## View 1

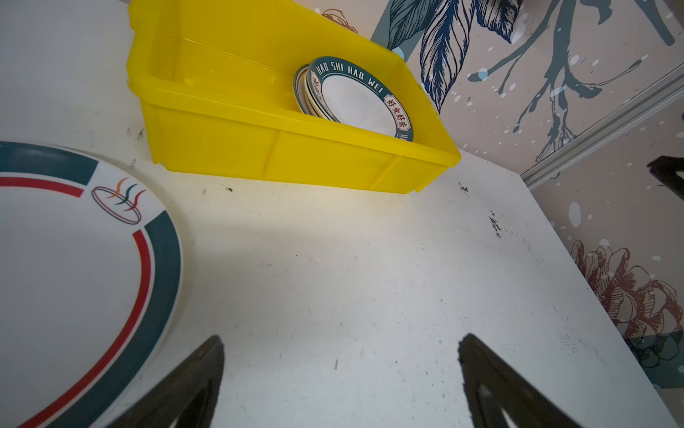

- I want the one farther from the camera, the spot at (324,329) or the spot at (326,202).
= spot at (326,202)
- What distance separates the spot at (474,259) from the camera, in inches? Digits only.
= 15.8
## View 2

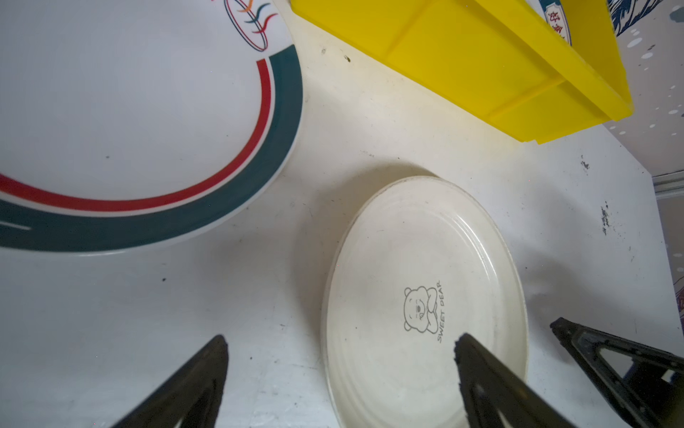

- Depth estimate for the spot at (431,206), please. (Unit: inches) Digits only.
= 8.7
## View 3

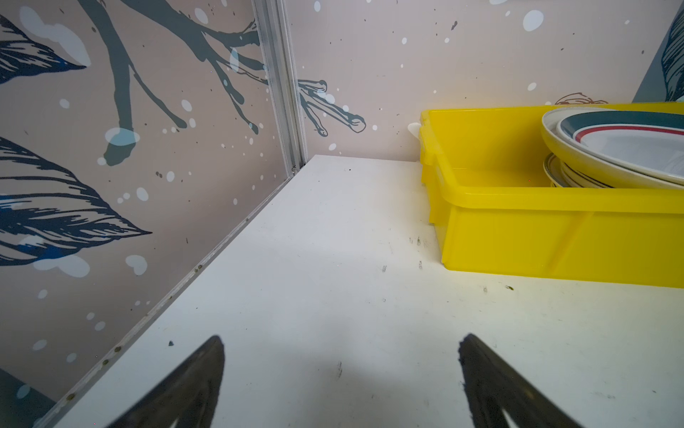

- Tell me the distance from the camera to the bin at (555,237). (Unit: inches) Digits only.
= 8.2
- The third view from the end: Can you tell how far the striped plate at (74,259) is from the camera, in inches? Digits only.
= 6.5
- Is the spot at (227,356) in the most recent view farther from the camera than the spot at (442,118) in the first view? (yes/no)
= no
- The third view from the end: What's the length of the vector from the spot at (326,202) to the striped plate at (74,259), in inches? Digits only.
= 8.7
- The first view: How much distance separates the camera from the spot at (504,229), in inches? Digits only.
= 19.8
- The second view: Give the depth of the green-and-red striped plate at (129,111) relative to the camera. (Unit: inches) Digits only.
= 5.2
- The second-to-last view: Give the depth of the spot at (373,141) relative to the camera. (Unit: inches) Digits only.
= 8.3
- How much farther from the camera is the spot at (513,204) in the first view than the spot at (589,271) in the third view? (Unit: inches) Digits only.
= 14.6
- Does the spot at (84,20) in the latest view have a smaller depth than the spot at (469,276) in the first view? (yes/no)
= yes
